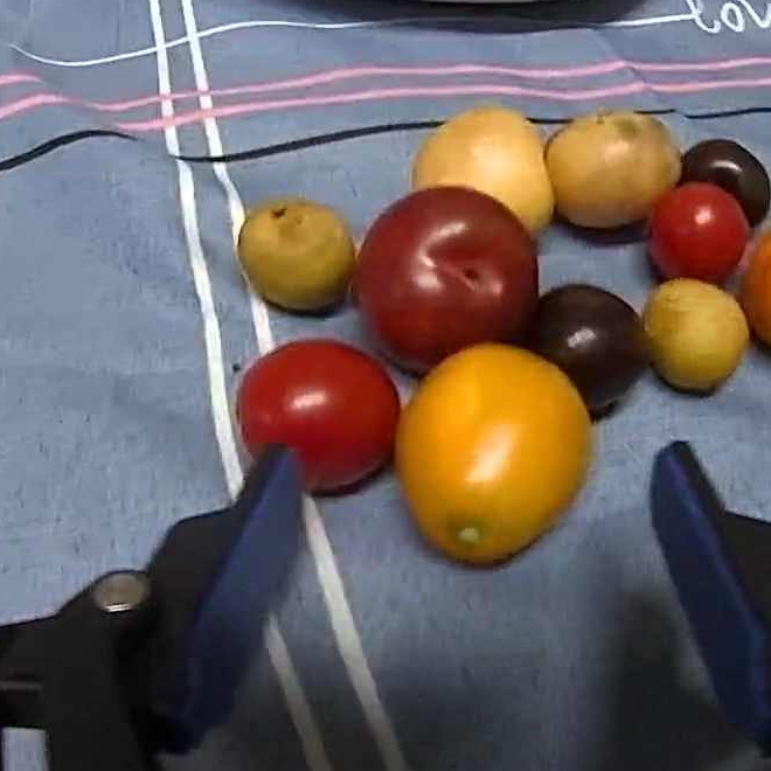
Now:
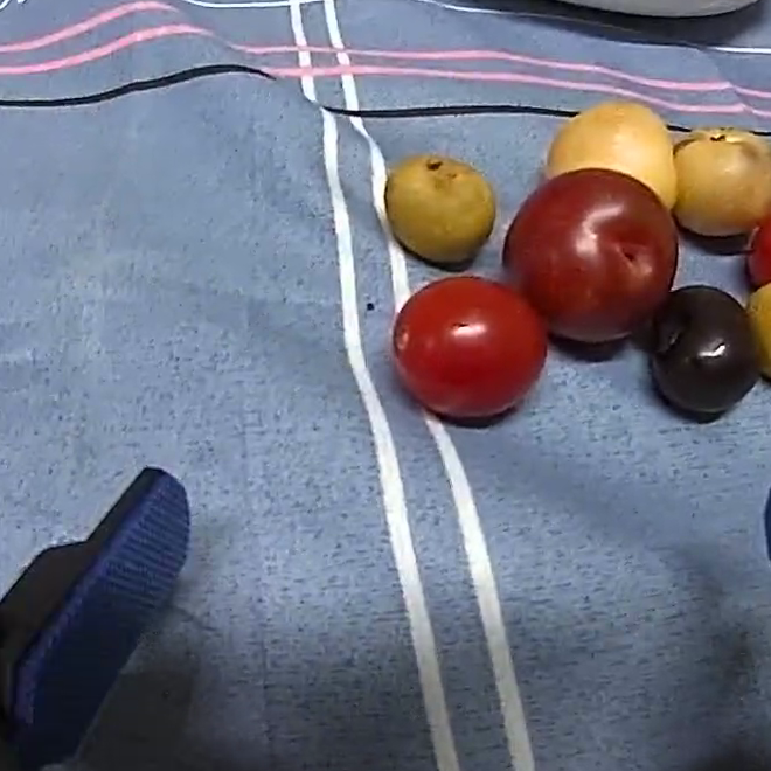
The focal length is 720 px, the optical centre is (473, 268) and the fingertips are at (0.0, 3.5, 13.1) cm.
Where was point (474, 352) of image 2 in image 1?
[314, 413]
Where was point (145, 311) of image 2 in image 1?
[17, 402]
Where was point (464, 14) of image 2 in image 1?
[336, 32]
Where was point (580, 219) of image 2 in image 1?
[415, 246]
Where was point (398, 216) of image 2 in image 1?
[253, 269]
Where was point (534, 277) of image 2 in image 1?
[380, 317]
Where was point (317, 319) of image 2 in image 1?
[183, 388]
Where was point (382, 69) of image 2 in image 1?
[247, 107]
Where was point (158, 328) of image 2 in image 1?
[29, 419]
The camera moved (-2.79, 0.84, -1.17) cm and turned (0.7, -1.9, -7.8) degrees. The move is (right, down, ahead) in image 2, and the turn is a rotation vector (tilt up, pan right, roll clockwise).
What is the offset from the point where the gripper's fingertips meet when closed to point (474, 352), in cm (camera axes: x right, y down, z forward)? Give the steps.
In image 1: (314, 413)
Lens distortion: small
With the camera's turn undone = (314, 413) rotated by (-0.7, 1.9, 7.8) degrees = (320, 400)
Disparity in x = 320 - 474 = -154 px
Pixels from centre = 320 - 473 = -153 px
Depth = (focal length * move right - pixels from centre * move ahead) / disparity = (720 * (-2.79) - (-153) * (-1.17)) / (-154) = (-2008.8 - 179.01) / (-154) = -2187.81 / (-154) = 14.2 cm
Right of the camera = (x - centre x) * depth / focal length = (474 - 473) * 14.2 / 720 = 0.0 cm
Down from the camera = (y - centre y) * depth / focal length = (352 - 268) * 14.2 / 720 = 1.7 cm
Offset = (right, down, depth) - fingertips = (0.0, 1.7, 14.2) - (0.0, 3.5, 13.1) = (0.0, -1.8, 1.1) cm
If I closed now, would that point be between the fingertips? no
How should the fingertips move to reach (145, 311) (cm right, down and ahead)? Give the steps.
In image 1: (17, 402)
Lens distortion: too large to triangulate
Depth by eye: about 15.3 cm
Right of the camera: about -7.6 cm
Down from the camera: about 1.0 cm
Offset = (right, down, depth) - fingertips = (-7.6, 1.0, 15.3) - (0.0, 3.5, 13.1) = (-7.6, -2.5, 2.2) cm
If I closed now, would that point be between the fingertips? no
